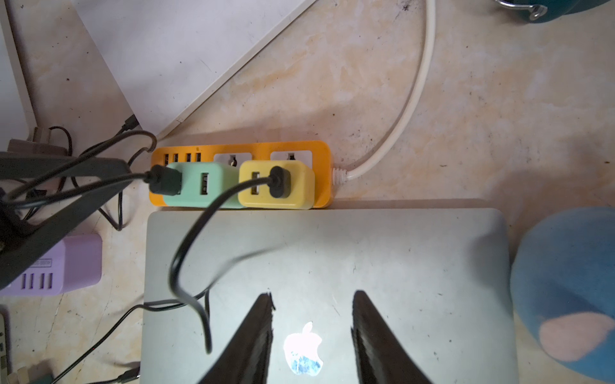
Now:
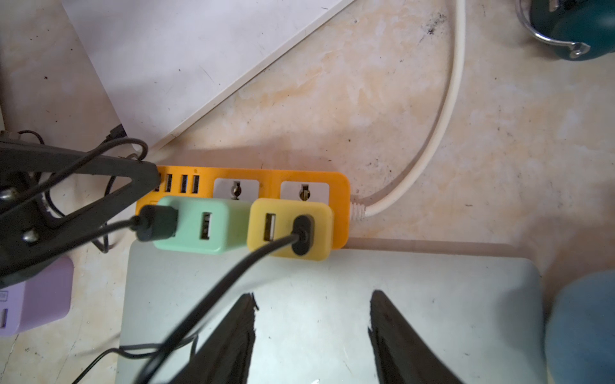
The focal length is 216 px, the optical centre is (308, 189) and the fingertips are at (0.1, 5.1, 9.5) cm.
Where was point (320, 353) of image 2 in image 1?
[312, 299]
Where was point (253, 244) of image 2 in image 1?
[243, 199]
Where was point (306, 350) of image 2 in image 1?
[300, 297]
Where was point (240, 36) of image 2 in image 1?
[230, 27]
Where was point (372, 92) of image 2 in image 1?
[353, 69]
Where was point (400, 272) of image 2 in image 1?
[379, 226]
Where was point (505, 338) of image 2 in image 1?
[475, 278]
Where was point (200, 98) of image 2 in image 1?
[200, 86]
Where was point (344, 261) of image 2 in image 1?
[329, 220]
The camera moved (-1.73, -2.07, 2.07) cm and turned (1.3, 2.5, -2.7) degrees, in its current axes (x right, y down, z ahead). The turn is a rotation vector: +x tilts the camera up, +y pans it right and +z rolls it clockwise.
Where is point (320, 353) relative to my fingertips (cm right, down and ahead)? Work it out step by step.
Same point in image 1: (312, 299)
Lens distortion: small
With the camera's turn undone = (312, 299) rotated by (-1.3, -2.5, 2.7) degrees = (297, 305)
Parallax in y = 305 − 353 = -48 px
Pixels from centre = 305 − 189 = 116 px
Depth = (focal length × move down − pixels from centre × move ahead) / parallax = (216 × (-2.07) − 116 × 2.07) / (-48) = (-447.12 − 240.12) / (-48) = -687.24 / (-48) = 14.3 cm
Right of the camera ≈ 0.8 cm
Down from the camera ≈ 10.2 cm
Offset = (right, down, depth) − fingertips = (0.8, 10.2, 14.3) − (0.1, 5.1, 9.5) = (0.7, 5.1, 4.8) cm
Between the fingers? no
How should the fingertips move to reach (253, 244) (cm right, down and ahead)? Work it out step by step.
Same point in image 1: (243, 199)
Lens distortion: small
With the camera's turn undone = (243, 199) rotated by (-1.3, -2.5, 2.7) degrees = (232, 201)
Parallax in y = 201 − 244 = -43 px
Pixels from centre = 201 − 189 = 12 px
Depth = (focal length × move down − pixels from centre × move ahead) / parallax = (216 × (-2.07) − 12 × 2.07) / (-43) = (-447.12 − 24.84) / (-43) = -471.96 / (-43) = 11.0 cm
Right of the camera = (x − centre x) × depth / focal length = (253 − 308) × 11.0 / 216 = -2.8 cm
Down from the camera = (y − centre y) × depth / focal length = (244 − 189) × 11.0 / 216 = 2.8 cm
Offset = (right, down, depth) − fingertips = (-2.8, 2.8, 11.0) − (0.1, 5.1, 9.5) = (-2.9, -2.3, 1.5) cm
Between the fingers? no
